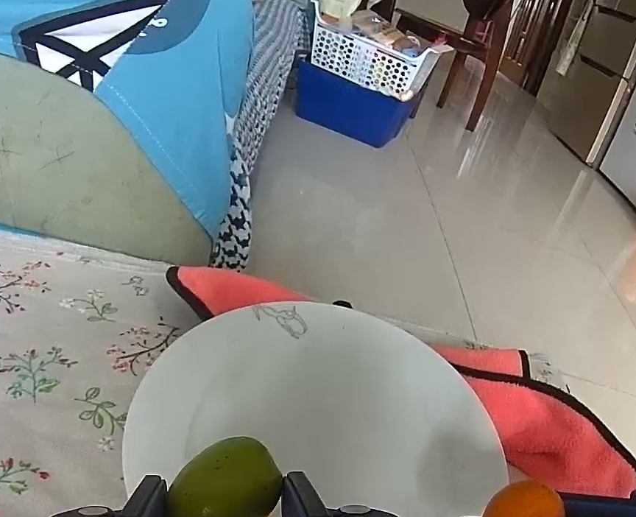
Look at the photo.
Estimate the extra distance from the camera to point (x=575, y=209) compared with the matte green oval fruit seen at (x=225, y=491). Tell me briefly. Roughly 1.898 m farther from the camera.
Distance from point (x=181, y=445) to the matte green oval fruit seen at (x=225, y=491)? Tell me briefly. approx 0.135 m
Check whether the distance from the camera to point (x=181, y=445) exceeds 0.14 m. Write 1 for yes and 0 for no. 1
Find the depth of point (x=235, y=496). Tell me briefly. 0.128 m or so.
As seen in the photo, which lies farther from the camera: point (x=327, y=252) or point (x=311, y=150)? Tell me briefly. Point (x=311, y=150) is more distant.
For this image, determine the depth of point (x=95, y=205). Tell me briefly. Close to 0.383 m.
